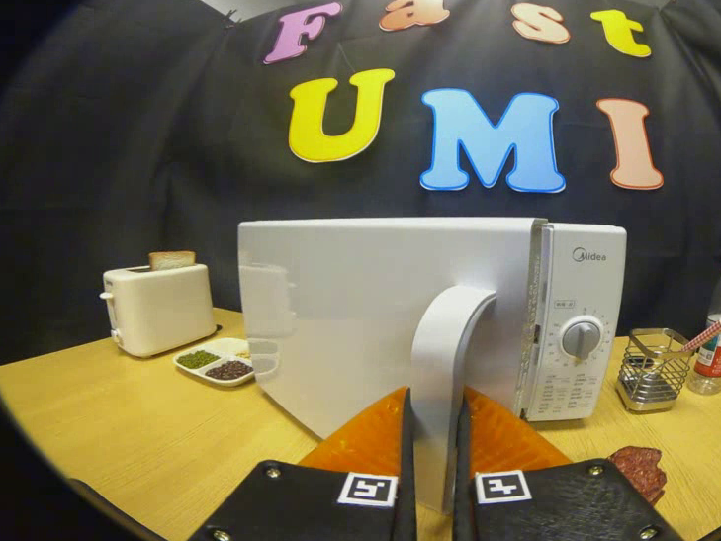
The divided dish @ (x=219, y=361) appears at a camera distance of 46 cm.
The range from the camera to the round dial @ (x=582, y=338) is 23 cm.
In this image, the depth of pixel (x=622, y=200) is roughly 55 cm.
In the real scene, pixel (x=622, y=200) and the divided dish @ (x=219, y=361) are separated by 90 cm, point to point.
Between pixel (x=492, y=139) and pixel (x=621, y=234), the lens is nearest to pixel (x=621, y=234).
From the lens, pixel (x=658, y=256) is about 52 cm away.
Pixel (x=591, y=43) sits 53 cm from the camera.
